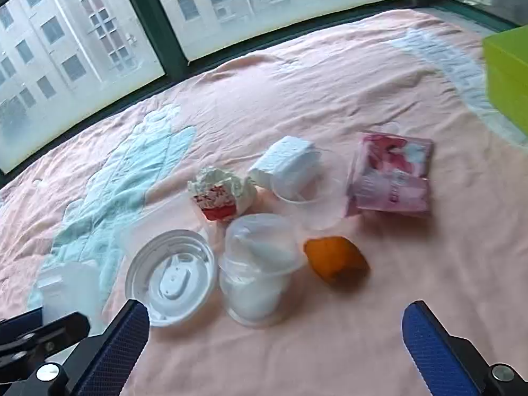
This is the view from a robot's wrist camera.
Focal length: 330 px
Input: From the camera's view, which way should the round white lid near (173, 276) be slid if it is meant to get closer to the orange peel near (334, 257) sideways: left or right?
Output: right
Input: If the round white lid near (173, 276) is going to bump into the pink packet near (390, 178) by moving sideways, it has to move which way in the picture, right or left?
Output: right
